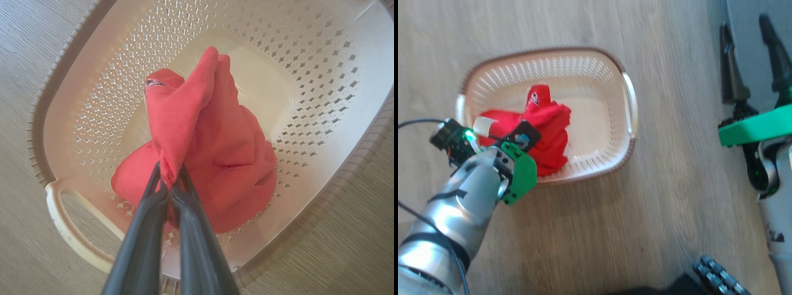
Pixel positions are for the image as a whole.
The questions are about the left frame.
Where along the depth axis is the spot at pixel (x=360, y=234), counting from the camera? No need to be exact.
Maybe 0.31 m.
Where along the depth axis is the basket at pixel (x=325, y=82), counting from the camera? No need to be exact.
Maybe 0.23 m.
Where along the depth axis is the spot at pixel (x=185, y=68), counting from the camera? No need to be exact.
Maybe 0.29 m.
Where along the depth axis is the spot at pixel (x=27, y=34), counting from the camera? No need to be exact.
Maybe 0.35 m.
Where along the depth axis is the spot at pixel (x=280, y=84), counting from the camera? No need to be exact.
Maybe 0.29 m.
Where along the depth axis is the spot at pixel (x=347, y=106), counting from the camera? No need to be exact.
Maybe 0.20 m.
